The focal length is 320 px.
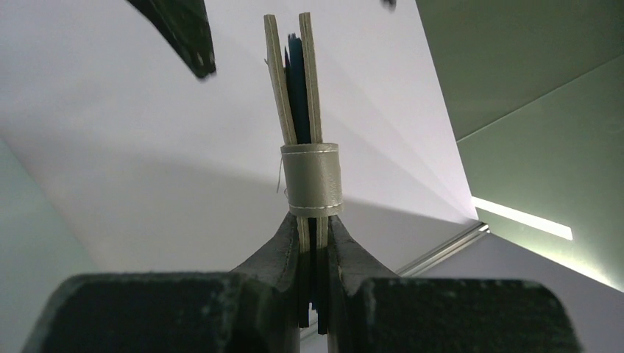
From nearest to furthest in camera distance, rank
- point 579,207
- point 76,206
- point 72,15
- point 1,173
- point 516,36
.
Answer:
1. point 1,173
2. point 72,15
3. point 76,206
4. point 516,36
5. point 579,207

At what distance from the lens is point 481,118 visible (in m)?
2.26

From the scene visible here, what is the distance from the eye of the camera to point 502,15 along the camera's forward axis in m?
2.15

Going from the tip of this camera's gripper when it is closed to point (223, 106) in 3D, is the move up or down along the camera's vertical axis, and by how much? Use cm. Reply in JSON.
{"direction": "up", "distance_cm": 17.7}

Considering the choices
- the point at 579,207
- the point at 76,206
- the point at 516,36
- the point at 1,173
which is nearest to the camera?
the point at 1,173

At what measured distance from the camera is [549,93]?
228.9 centimetres

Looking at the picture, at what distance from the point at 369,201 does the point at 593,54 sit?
8.927 ft

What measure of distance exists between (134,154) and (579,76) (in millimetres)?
3056

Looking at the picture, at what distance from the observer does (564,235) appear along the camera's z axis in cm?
249.6

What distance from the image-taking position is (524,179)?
7.660 ft

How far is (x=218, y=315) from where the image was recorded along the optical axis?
0.104 ft

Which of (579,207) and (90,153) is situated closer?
(90,153)

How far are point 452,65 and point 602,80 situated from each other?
49.34 inches

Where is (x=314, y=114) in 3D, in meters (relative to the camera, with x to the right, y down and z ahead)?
(0.000, -0.020, 0.102)

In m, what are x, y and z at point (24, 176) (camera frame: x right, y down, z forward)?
(-0.555, -0.003, 0.600)

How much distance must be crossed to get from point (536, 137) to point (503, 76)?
0.52m

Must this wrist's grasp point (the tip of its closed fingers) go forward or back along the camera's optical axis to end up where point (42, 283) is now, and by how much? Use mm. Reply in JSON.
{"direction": "forward", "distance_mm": 367}

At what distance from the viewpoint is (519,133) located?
7.448ft

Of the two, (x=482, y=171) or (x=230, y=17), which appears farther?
(x=482, y=171)

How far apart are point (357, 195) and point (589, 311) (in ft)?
1.78

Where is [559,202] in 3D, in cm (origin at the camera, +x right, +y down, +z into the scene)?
(190.6, 19.2, 243.4)

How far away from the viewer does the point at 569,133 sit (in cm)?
236.1

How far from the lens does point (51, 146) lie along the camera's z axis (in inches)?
24.73

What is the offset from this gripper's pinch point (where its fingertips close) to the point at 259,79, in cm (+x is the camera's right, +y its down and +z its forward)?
(-12.4, -23.9, 56.5)

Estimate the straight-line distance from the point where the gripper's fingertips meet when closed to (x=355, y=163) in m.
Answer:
0.68

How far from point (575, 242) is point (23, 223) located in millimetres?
3309

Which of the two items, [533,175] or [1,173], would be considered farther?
[533,175]
